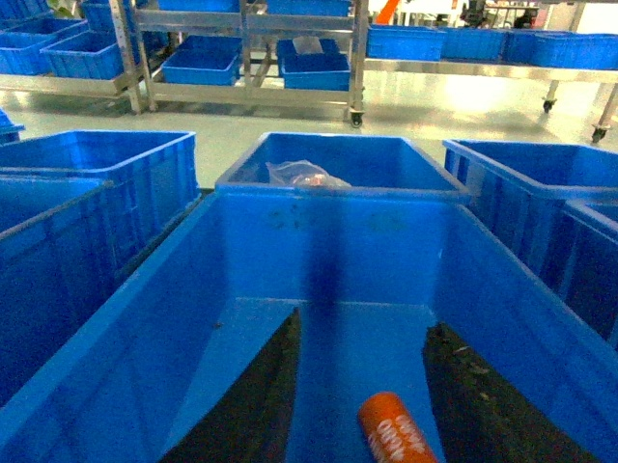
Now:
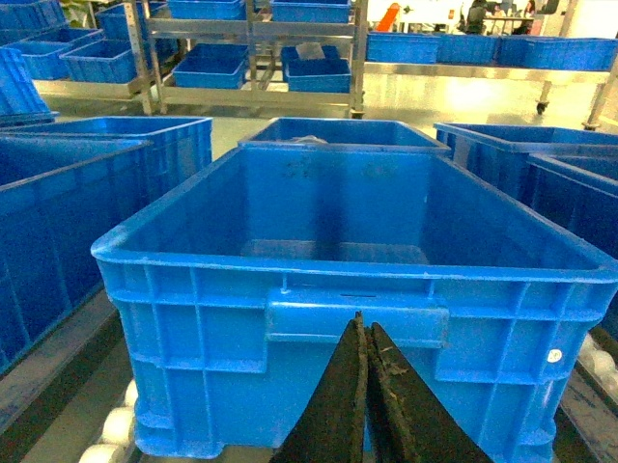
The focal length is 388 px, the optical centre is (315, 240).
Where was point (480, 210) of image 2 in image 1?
[521, 311]
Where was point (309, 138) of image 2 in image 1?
[302, 163]
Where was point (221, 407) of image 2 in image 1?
out of view
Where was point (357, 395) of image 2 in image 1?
on the gripper
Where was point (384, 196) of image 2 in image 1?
[391, 250]
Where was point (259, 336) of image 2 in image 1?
out of view
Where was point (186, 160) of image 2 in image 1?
[163, 187]
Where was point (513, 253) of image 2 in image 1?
[580, 405]
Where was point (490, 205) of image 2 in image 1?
[538, 313]
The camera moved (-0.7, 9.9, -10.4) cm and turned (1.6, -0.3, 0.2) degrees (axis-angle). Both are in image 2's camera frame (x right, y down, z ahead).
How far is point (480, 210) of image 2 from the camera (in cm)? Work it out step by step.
In image 1: (521, 311)
Lens distortion: small
Corrected for the turn = (521, 311) rotated by (-1.6, 0.3, -0.2) degrees = (525, 322)
Shift in y = 322 - 210 = 112 px
Pixels from centre = 322 - 240 = 82 px
Depth = (focal length * move down - pixels from centre * move ahead) / shift = (388 * 9.9 - 82 * (-10.4)) / 112 = (3841.2 - (-852.8)) / 112 = 4694 / 112 = 41.9 cm
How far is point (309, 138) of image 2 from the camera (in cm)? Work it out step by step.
In image 1: (302, 163)
Lens distortion: small
Corrected for the turn = (302, 163) rotated by (-1.6, 0.3, -0.2) degrees = (304, 174)
Shift in y = 174 - 138 = 36 px
Pixels from centre = 174 - 240 = -66 px
Depth = (focal length * move down - pixels from centre * move ahead) / shift = (388 * 9.9 - (-66) * (-10.4)) / 36 = (3841.2 - 686.4) / 36 = 3154.8 / 36 = 87.6 cm
